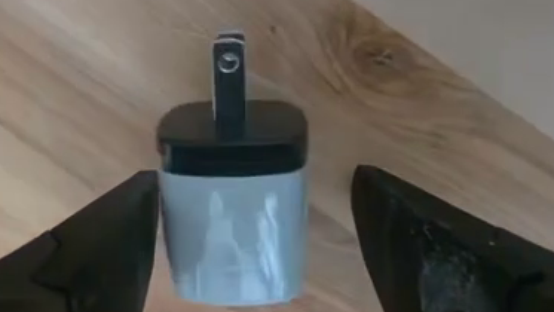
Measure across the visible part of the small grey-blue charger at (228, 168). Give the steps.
Actual size ≈ 2.9 cm
Endpoints: (161, 168), (305, 168)
Size in pixels = 305 - 161 = 144 px
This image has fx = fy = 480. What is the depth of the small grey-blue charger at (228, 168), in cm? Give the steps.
Depth = focal length · actual size / size in pixels = 480 · 2.9 / 144 = 9.7 cm
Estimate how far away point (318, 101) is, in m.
0.110
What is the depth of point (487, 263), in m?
0.063
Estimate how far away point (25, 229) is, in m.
0.137
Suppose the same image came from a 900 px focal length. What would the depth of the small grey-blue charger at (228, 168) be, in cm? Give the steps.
Depth = focal length · actual size / size in pixels = 900 · 2.9 / 144 = 18.1 cm
